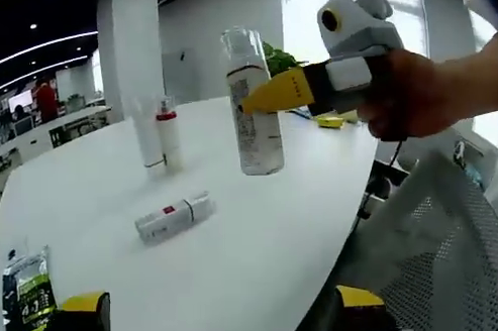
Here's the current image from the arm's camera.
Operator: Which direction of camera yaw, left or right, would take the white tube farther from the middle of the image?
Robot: right
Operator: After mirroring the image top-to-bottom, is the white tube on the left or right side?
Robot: left
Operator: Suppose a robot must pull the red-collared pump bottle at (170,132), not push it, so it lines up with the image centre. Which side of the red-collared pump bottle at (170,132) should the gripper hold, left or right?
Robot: right
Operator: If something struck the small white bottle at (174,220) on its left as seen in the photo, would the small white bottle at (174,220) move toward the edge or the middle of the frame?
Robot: the middle
